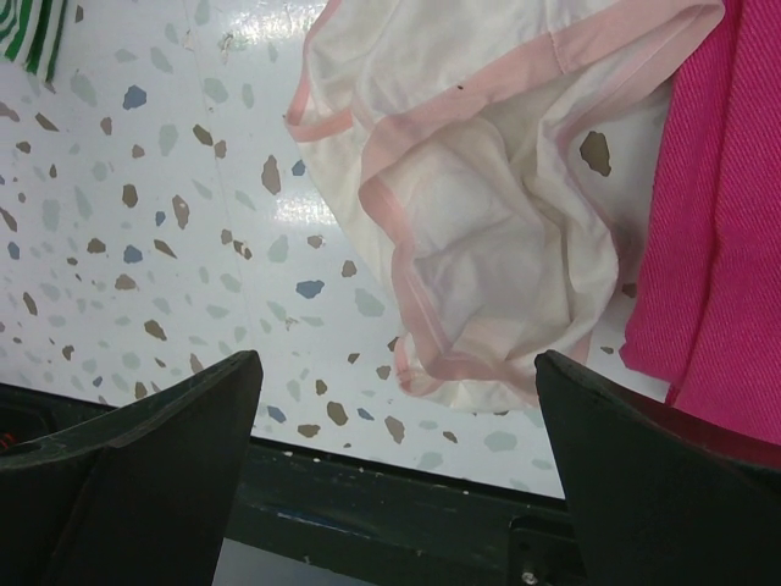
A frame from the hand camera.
> Determine whether the gripper is lined up with the fabric at 437,112 to a tolerance of 28 millimetres. Return a boolean.
False
> How far must I translate sideways so my jaws align with the pink cloth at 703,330?
116 millimetres to the right.
> How deep is the fabric at 437,112 relative to the fingertips, in the gripper's pointing direction?
83 millimetres.
> Along the gripper's pointing direction, how far is the fingertip plane from the pink cloth?
25 millimetres.
